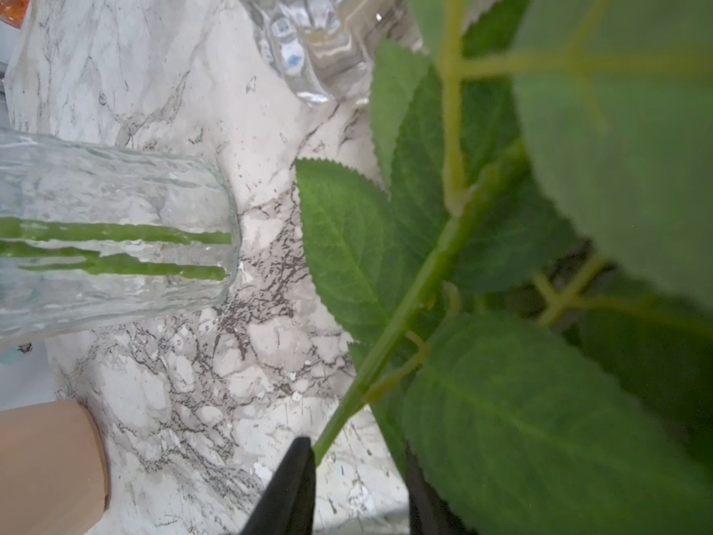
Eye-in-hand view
[request] Point <153, 284> is how far from the camera?
[reply] The camera is 5.5 in from point <153, 284>.
[request] Tell which is farther away: the table located at <187, 373> or point <414, 439>.
[reply] Probably the table located at <187, 373>.
[request] the depth at point <330, 477>?
[reply] I'd estimate 5.7 in.
[request] Which is the more distant of point <28, 479> and point <72, 256>?
[reply] The more distant is point <28, 479>.
[request] Let me know the depth of point <193, 464>.
[reply] About 8.3 in from the camera.
